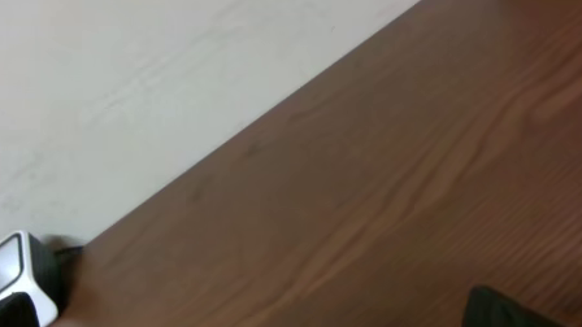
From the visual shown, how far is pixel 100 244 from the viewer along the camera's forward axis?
1.871 feet

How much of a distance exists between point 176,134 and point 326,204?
0.286 m

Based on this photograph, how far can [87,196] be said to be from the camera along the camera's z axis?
1.875 feet

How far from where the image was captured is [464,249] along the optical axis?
0.937 ft

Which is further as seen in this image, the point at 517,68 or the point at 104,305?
the point at 104,305

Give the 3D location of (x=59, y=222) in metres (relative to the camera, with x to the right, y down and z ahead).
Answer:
(-0.333, 0.085, 0.570)

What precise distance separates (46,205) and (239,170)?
0.932ft

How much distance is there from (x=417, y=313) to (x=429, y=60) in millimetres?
323

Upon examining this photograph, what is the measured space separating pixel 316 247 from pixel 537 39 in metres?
0.289

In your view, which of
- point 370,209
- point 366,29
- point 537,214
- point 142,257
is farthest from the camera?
point 366,29

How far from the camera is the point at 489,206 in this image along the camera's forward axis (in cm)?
30.3

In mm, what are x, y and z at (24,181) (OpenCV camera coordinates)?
(-363, 24, 534)

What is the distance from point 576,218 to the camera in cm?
26.6

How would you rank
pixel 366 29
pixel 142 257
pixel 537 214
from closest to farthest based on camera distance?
pixel 537 214, pixel 142 257, pixel 366 29

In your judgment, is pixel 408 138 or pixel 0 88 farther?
pixel 0 88

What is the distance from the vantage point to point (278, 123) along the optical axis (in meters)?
0.574

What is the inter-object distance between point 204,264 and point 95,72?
11.60 inches

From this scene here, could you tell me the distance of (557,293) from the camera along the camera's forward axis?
0.237 metres

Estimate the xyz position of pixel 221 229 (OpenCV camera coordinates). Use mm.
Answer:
(-76, 71, 447)

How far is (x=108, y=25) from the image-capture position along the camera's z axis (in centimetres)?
51.0

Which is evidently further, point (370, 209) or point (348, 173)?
point (348, 173)

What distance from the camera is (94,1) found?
1.627ft

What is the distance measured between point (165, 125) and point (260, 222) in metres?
0.240
